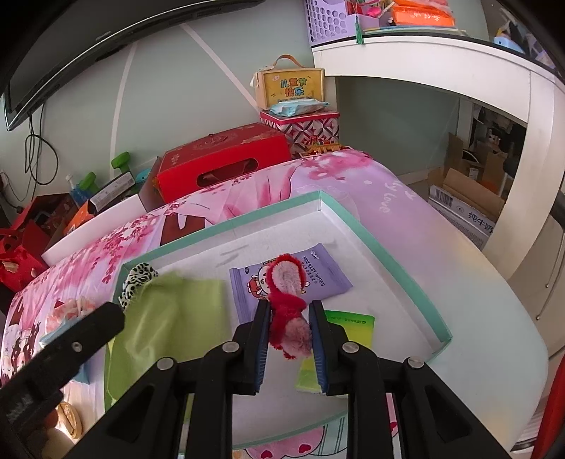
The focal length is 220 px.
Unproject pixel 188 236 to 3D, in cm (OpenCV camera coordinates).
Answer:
(-12.1, -1.6, 24.9)

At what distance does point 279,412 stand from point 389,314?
4.80 inches

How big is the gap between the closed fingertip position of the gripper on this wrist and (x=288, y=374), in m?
0.063

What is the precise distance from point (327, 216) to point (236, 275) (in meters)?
0.139

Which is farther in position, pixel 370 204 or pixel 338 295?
pixel 370 204

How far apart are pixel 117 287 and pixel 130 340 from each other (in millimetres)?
103

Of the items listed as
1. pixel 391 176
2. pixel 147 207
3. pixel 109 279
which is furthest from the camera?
pixel 147 207

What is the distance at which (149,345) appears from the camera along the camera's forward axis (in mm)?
140

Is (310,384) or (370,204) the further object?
(370,204)

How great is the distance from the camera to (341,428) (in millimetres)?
113

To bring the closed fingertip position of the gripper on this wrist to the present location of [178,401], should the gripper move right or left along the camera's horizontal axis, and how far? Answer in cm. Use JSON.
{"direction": "left", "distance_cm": 4.0}

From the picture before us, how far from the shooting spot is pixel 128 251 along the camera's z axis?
295mm

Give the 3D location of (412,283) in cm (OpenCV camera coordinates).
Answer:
(10.5, 2.8, 15.7)

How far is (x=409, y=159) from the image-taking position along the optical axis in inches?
39.98

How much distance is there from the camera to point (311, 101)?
0.506 m

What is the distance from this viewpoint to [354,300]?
187mm

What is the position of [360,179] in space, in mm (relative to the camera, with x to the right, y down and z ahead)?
(125, -117, 339)

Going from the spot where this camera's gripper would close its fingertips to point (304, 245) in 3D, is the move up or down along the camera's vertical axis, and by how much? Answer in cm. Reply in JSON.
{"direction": "up", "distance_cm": 4.1}

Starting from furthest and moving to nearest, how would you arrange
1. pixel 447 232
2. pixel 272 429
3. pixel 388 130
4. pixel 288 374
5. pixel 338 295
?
pixel 388 130
pixel 447 232
pixel 338 295
pixel 288 374
pixel 272 429

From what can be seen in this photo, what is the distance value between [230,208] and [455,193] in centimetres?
58.1

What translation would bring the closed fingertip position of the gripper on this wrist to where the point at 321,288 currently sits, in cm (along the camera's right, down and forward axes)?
(3.0, -0.2, 5.8)

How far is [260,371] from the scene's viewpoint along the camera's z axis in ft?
0.242

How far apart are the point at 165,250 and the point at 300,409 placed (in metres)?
0.233

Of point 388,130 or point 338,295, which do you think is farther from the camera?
point 388,130

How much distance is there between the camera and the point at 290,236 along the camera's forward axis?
0.850ft

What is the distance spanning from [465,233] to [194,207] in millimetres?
580

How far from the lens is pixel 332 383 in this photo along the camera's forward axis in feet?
0.211
